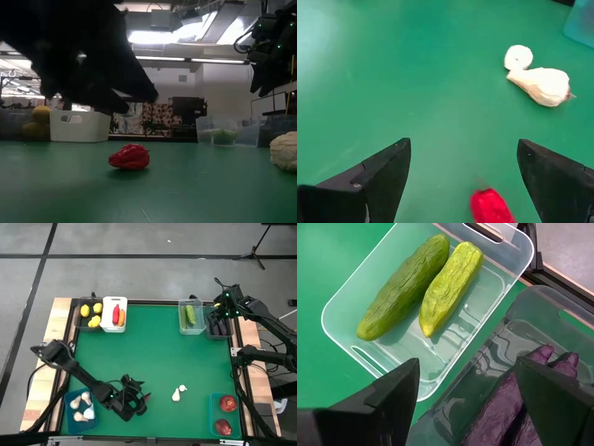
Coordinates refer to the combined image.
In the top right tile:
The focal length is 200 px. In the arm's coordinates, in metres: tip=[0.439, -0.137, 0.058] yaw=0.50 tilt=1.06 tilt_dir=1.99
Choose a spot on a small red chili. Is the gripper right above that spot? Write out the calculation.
Small red chili: pixel (491, 205)
Where the gripper would land: (441, 191)
Gap right in the image ≈ 0.038 m
Gap up in the image ≈ -0.012 m
Image right, in the arm's axes = (cos(yaw), sin(yaw)) = (cos(0.50), sin(0.50)) = (0.878, 0.479)
Image up, in the arm's axes = (-sin(yaw), cos(yaw)) = (-0.479, 0.878)
Move = gap right × image right + gap up × image up = 0.038 × (0.878, 0.479) + (-0.012) × (-0.479, 0.878) = (0.039, 0.008) m
Target = tip + move = (0.439, -0.137) + (0.039, 0.008) = (0.478, -0.129) m
Length of the move = √(0.039² + 0.008²) = 0.040 m
Lined up (within 0.02 m)? 0.040 ≥ 0.02, so no
